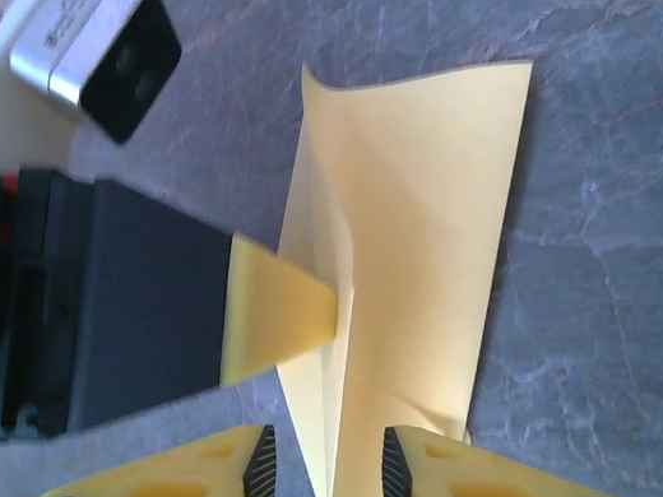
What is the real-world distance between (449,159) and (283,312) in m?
0.067

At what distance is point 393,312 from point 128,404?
0.080 metres

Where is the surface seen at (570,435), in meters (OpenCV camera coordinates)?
(0.056, 0.044, 0.115)

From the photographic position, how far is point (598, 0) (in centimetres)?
12.2

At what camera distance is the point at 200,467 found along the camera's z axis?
7.2 cm

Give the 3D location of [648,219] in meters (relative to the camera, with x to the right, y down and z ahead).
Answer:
(0.070, -0.006, 0.109)

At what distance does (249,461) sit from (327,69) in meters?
0.155

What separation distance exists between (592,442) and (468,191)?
0.231ft

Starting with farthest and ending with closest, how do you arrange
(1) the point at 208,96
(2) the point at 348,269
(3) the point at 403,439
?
(1) the point at 208,96 → (2) the point at 348,269 → (3) the point at 403,439

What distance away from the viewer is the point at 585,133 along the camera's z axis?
0.397 feet

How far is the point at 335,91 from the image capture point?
18.6 centimetres

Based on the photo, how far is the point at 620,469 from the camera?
0.351 feet

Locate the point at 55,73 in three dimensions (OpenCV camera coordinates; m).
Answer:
(-0.075, -0.048, 0.135)

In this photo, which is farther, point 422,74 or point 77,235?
point 422,74

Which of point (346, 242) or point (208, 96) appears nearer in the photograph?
point (346, 242)

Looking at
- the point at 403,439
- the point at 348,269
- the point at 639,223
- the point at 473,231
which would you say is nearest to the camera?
the point at 403,439

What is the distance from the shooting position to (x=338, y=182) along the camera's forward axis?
179mm

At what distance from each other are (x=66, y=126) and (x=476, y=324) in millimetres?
139

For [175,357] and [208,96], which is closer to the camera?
[175,357]

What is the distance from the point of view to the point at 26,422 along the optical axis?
0.112 m

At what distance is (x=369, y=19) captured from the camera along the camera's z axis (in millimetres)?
178

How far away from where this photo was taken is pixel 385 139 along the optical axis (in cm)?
16.6

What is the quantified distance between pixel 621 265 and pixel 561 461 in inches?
1.89
